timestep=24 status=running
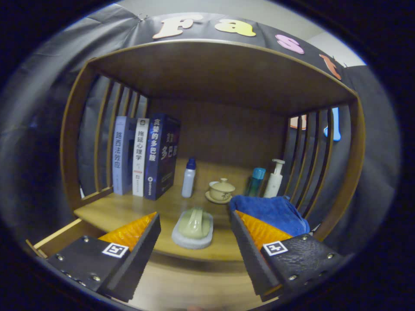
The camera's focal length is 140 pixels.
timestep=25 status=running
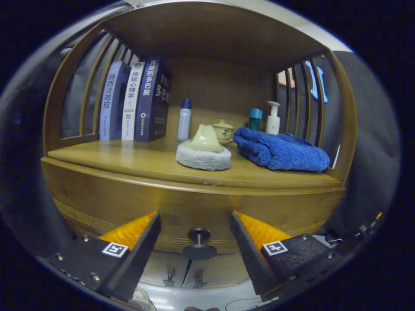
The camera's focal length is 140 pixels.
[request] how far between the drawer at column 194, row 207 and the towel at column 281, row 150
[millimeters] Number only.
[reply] 154
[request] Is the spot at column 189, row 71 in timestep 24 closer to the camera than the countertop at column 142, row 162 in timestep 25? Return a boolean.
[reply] false
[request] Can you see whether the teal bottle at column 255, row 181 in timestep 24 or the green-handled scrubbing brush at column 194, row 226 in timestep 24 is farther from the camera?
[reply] teal bottle
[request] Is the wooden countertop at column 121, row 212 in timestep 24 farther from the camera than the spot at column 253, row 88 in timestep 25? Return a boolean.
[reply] false
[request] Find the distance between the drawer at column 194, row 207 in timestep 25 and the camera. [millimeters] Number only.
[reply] 135
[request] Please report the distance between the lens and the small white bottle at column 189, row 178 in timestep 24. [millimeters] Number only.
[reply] 414
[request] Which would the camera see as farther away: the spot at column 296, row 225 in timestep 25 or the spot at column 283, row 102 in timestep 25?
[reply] spot at column 283, row 102 in timestep 25
